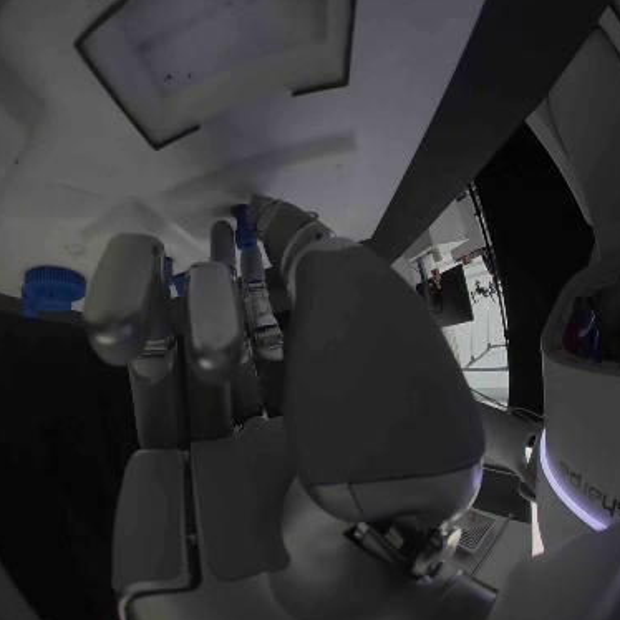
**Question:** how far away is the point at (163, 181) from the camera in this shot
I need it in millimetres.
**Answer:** 92

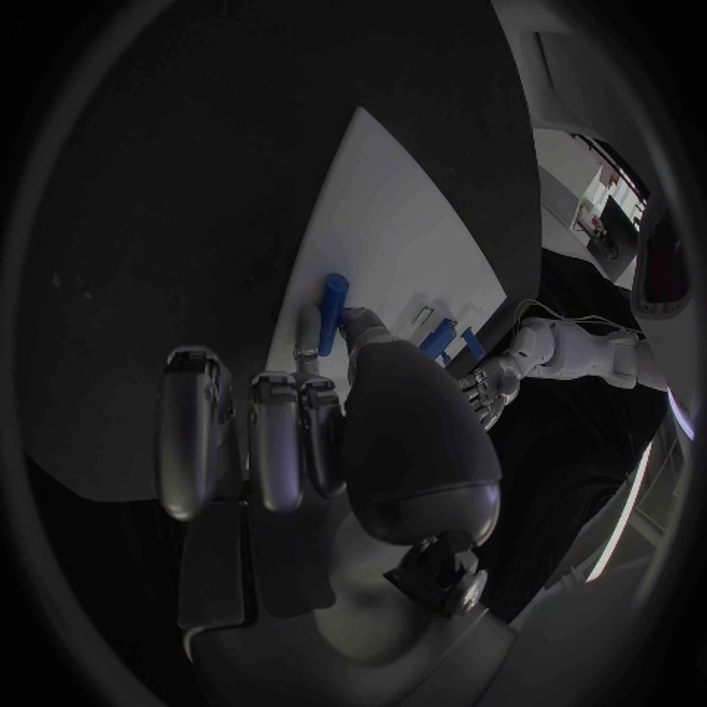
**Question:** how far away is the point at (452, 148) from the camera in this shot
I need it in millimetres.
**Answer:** 101

